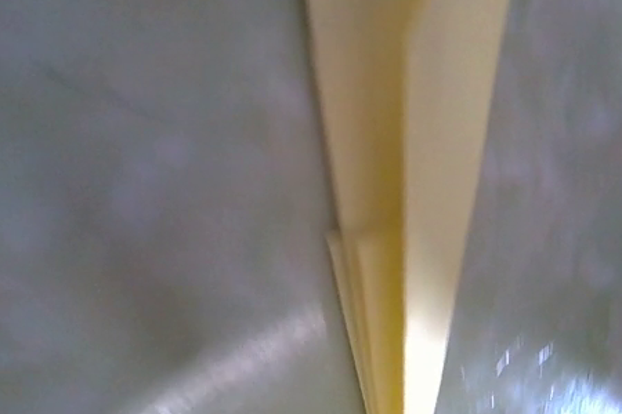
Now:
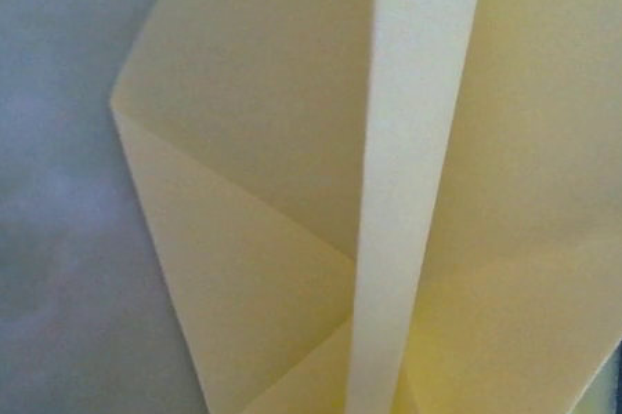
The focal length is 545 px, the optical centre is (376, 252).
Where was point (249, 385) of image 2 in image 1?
[367, 224]
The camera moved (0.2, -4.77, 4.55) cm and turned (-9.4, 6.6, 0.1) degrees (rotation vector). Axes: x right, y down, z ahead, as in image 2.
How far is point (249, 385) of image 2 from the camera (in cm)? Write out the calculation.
Match in image 1: (367, 224)
Lens distortion: small
Without the rotation = (367, 224) rotated by (9.4, -6.6, -0.1) degrees = (303, 132)
Disparity in y = 132 − 385 = -253 px
Pixels from centre = 132 − 252 = -120 px
Depth = (focal length × move down − pixels from centre × move ahead) / disparity = (545 × (-4.77) − (-120) × 4.55) / (-253) = (-2599.65 − (-546)) / (-253) = -2053.65 / (-253) = 8.1 cm
